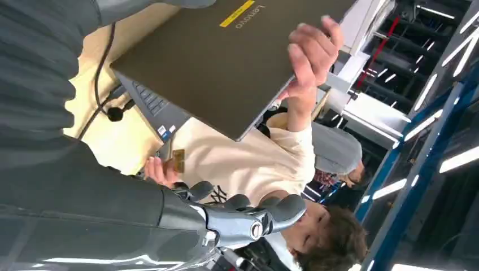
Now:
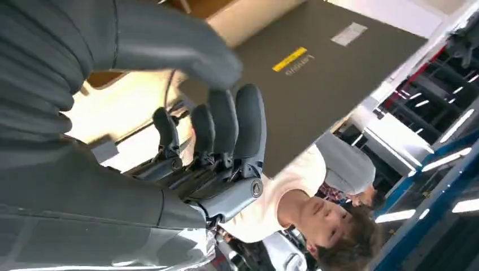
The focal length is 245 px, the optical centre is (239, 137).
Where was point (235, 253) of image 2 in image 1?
[242, 259]
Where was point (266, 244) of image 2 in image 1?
[271, 242]
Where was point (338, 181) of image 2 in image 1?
[329, 165]
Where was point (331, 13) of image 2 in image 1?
out of view
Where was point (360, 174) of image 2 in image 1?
[348, 154]
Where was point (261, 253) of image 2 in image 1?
[268, 252]
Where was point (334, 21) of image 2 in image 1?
out of view
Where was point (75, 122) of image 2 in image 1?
hidden
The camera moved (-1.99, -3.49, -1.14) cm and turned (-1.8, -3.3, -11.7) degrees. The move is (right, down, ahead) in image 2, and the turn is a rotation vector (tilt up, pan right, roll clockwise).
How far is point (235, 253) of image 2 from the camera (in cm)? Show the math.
Match in image 1: (242, 259)
Lens distortion: small
With the camera's turn undone = (242, 259) rotated by (1.8, 3.3, 11.7) degrees = (232, 249)
Disparity in y = 249 - 253 = -4 px, too small to triangulate
Estimated depth ≈ 200.8 cm
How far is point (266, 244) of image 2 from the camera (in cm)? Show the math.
Match in image 1: (271, 242)
Lens distortion: small
With the camera's turn undone = (271, 242) rotated by (1.8, 3.3, 11.7) degrees = (264, 239)
Disparity in y = 239 - 244 = -5 px, too small to triangulate
Estimated depth ≈ 198.4 cm
